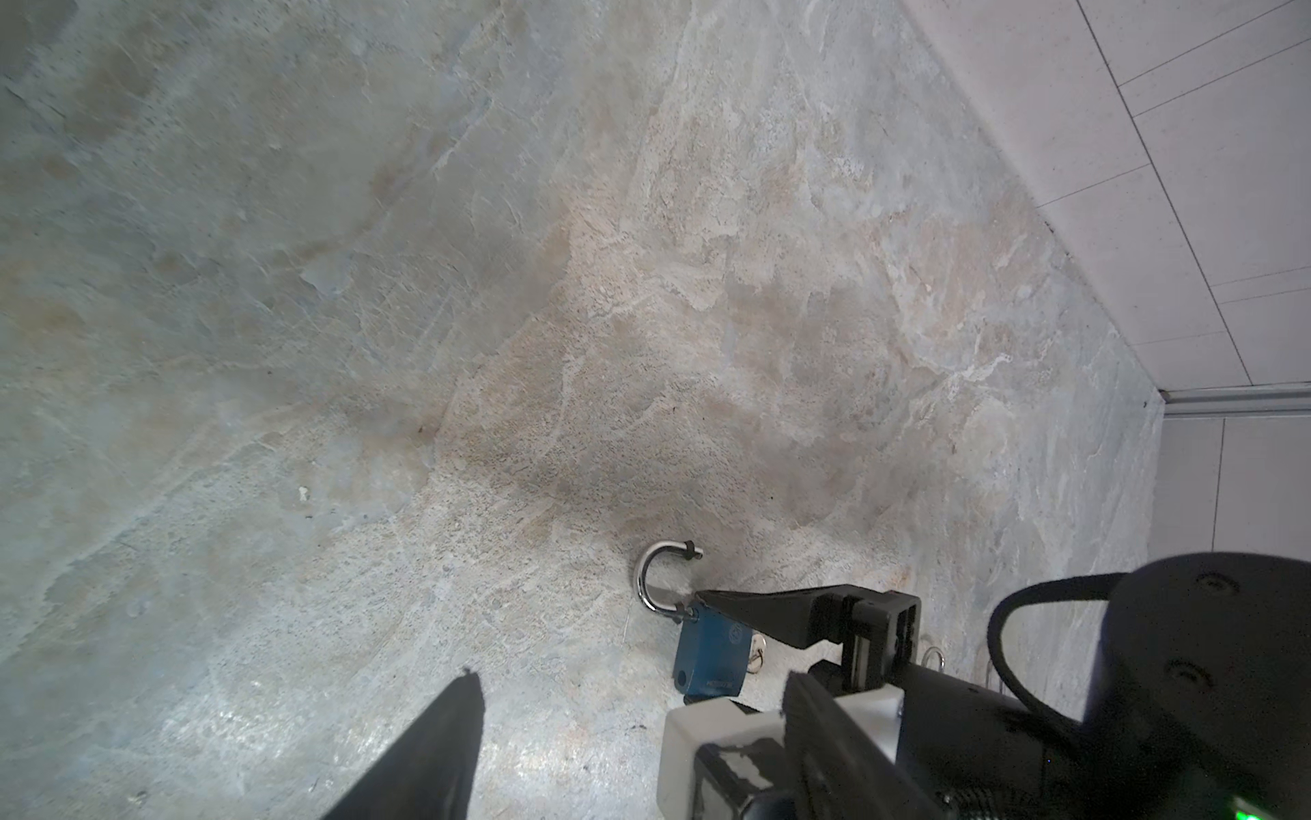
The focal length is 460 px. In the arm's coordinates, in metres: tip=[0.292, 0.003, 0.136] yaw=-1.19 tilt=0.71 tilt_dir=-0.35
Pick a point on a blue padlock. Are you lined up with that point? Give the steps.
Blue padlock: pixel (710, 657)
Spot straight below the gripper: (484, 568)
Error right in the picture ≈ 0.114 m
Error up in the picture ≈ -0.054 m
Picture right, in the arm's axes = (cos(yaw), sin(yaw)) = (cos(-1.19), sin(-1.19)) = (0.372, -0.928)
Picture up, in the arm's axes = (-sin(yaw), cos(yaw)) = (0.928, 0.372)
Move = error right × picture right + error up × picture up = 0.114 × (0.372, -0.928) + (-0.054) × (0.928, 0.372) = (-0.008, -0.126) m
New position = tip + move = (0.292, 0.003) + (-0.008, -0.126) = (0.284, -0.123) m
Distance to move = √((-0.008)² + (-0.126)²) = 0.126 m
Lined up (within 0.02 m)? 0.126 ≥ 0.02, so no
